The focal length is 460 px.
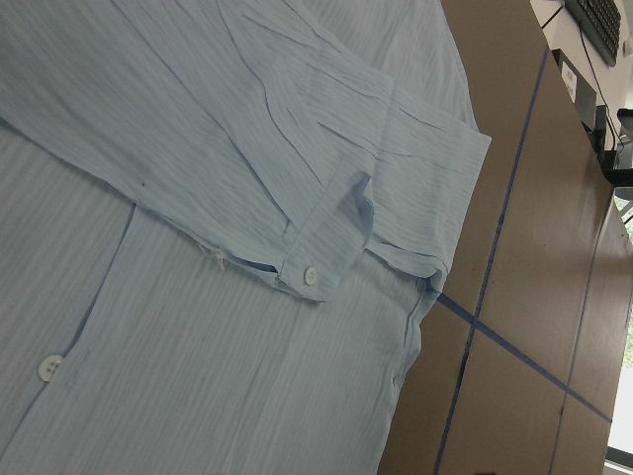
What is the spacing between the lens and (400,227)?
39.8 centimetres

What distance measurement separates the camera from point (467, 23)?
1.550 ft

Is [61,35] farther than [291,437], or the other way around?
[291,437]

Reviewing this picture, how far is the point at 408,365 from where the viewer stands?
1.378 ft

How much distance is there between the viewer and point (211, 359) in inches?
10.88

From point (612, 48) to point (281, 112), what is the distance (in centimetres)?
121.1

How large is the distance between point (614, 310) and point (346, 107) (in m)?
0.973

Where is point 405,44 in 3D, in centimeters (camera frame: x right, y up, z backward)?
(7.6, 16.9, -39.7)

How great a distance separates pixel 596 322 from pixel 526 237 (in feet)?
1.448

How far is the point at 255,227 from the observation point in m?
0.293

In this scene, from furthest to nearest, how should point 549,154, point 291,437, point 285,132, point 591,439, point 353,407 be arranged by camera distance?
point 591,439 → point 549,154 → point 353,407 → point 291,437 → point 285,132

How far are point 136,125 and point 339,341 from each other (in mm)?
216

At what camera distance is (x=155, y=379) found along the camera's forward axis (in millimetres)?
252

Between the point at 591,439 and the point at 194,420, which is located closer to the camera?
the point at 194,420

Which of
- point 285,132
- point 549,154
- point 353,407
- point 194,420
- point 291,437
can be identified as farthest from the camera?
point 549,154

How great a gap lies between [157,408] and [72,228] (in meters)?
0.109

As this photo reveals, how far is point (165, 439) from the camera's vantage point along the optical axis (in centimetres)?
25.8

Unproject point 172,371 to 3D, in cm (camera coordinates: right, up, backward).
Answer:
(-8.1, -7.4, -25.9)

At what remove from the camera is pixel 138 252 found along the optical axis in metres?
0.240

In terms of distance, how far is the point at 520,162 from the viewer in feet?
1.946

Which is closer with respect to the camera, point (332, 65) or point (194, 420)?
point (194, 420)

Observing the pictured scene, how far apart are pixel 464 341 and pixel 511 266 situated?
143 mm

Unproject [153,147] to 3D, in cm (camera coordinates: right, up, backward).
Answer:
(-8.6, 4.9, -24.2)
